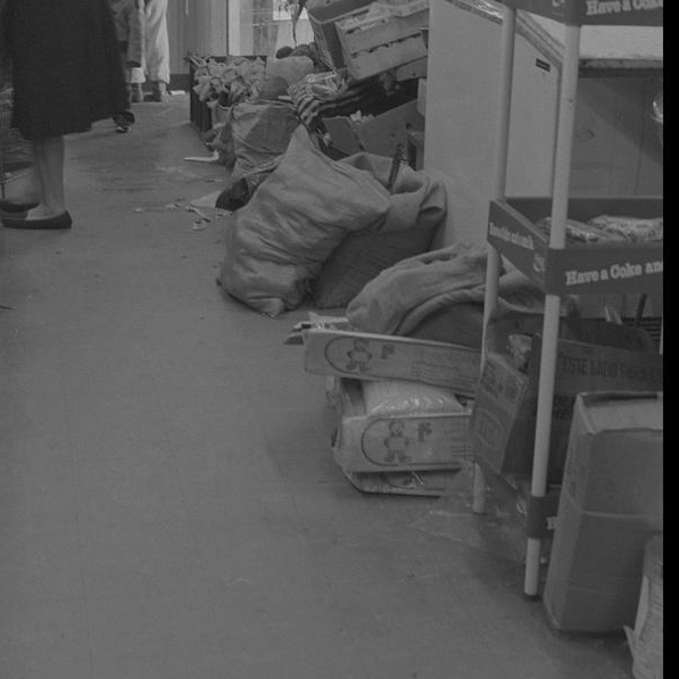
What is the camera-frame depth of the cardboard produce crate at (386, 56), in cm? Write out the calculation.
Edge pixels: (349, 72), (427, 47)
Real size across the view ~ 36.1 cm
Size in the image = sqrt((427 - 349)**2 + (72 - 47)**2) = 82 px
Focal length ~ 1480 px
Depth = focal length * real size / size in the image = 1480 * 36.1 / 82 = 651.6 cm
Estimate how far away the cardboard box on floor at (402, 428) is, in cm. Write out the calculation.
Edge pixels: (335, 428), (469, 428)
Real size across the view ~ 38.3 cm
Size in the image = 469 - 335 = 134 px
Depth = focal length * real size / size in the image = 1480 * 38.3 / 134 = 423.0 cm
